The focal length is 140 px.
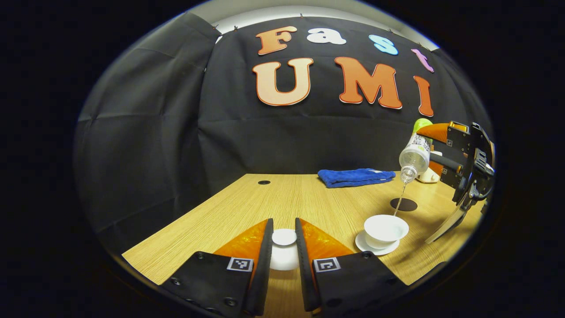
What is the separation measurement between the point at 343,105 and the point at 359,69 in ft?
0.906

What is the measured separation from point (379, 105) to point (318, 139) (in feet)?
1.333

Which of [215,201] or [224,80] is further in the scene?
[224,80]

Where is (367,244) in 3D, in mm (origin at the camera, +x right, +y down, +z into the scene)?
(153, 169, 182)

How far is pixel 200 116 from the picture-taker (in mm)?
622

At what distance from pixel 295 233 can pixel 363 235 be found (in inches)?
8.06

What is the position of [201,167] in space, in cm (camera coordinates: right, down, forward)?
(-43.8, 2.8, 66.5)

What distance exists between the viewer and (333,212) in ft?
1.180

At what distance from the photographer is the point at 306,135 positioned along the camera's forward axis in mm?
693

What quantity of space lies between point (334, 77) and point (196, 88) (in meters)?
0.723

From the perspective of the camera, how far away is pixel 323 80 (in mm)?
582

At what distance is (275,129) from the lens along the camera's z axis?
2.322ft

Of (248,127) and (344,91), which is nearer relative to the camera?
(344,91)

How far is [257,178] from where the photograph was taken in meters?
0.726

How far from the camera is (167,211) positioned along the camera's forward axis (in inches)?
16.28

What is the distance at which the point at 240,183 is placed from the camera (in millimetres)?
642

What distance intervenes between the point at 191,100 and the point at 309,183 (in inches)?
29.40

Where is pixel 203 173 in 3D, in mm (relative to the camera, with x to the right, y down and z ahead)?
(-433, 69, 678)

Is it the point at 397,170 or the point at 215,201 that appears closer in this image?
the point at 215,201

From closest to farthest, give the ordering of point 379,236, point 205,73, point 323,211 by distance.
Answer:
point 379,236
point 323,211
point 205,73

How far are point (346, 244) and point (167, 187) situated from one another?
65.4 centimetres

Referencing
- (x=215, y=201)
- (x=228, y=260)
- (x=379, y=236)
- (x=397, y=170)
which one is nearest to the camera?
(x=228, y=260)

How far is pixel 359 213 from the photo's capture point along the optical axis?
33.2cm
